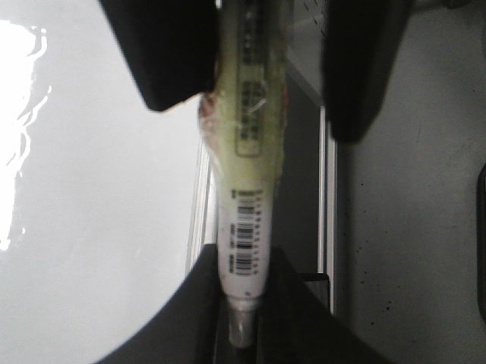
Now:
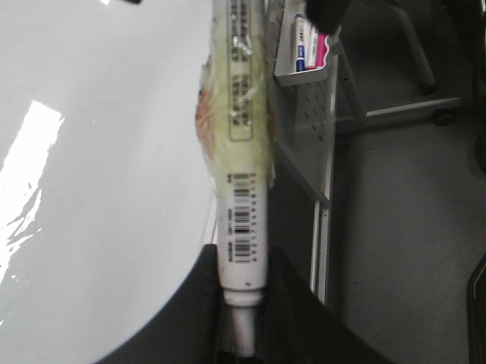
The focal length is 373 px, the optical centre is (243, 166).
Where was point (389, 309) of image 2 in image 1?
[397, 207]
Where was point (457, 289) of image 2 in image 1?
[467, 182]
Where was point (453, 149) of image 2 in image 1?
[466, 35]
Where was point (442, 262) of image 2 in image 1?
[452, 157]
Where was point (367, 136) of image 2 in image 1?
hidden
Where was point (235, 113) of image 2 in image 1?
moved
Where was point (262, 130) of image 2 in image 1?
moved
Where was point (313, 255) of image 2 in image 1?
[320, 164]
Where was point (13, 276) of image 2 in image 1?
out of view
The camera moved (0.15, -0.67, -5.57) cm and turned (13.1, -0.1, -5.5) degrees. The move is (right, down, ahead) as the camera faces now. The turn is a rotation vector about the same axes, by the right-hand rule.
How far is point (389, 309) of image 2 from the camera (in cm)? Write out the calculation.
In image 1: (397, 207)
Lens distortion: small
With the camera's turn undone = (397, 207) rotated by (-13.1, 0.1, 5.5) degrees = (398, 313)
Disparity in x = 398 - 389 = 9 px, too small to triangulate
Depth ≈ 99.2 cm
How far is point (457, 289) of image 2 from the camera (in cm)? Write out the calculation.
In image 1: (467, 182)
Lens distortion: small
With the camera's turn undone = (467, 182) rotated by (-13.1, 0.1, 5.5) degrees = (471, 293)
Disparity in x = 471 - 457 = 14 px
Pixels from centre = 471 - 243 = 228 px
Depth = (focal length × move right - pixels from centre × move ahead) / disparity = (373 × 0.15 - 228 × (-5.57)) / 14 = (55.95 - (-1269.96)) / 14 = 1325.91 / 14 = 94.7 cm
